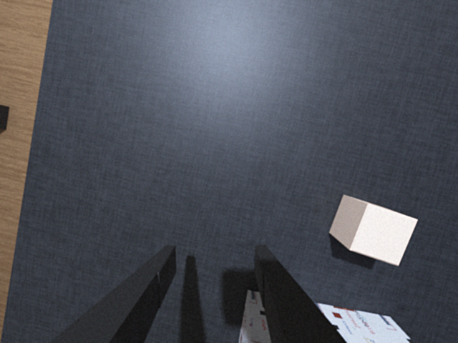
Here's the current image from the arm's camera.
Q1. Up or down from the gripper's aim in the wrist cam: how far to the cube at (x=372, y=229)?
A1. Estimate: 0.7 inches up.

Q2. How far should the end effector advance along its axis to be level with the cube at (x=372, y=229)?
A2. Around 0.2 inches to go.

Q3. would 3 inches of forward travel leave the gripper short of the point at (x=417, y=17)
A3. No.

